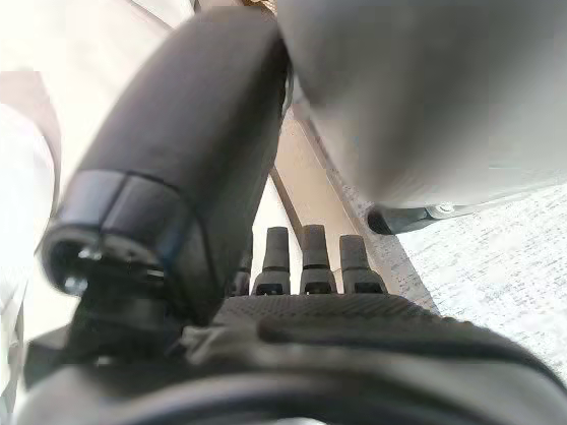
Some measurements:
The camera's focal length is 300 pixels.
<question>For this image, determine the depth of the spot at pixel x=523, y=199. Use centimeters.</question>
<answer>55.0 cm</answer>
<question>For this image, determine the depth of the spot at pixel x=88, y=1. Use centimeters.</question>
<answer>37.8 cm</answer>
<question>For this image, determine the depth of the spot at pixel x=475, y=248. Use centimeters.</question>
<answer>56.6 cm</answer>
<question>For this image, determine the depth of the spot at pixel x=91, y=69. Use centimeters.</question>
<answer>34.3 cm</answer>
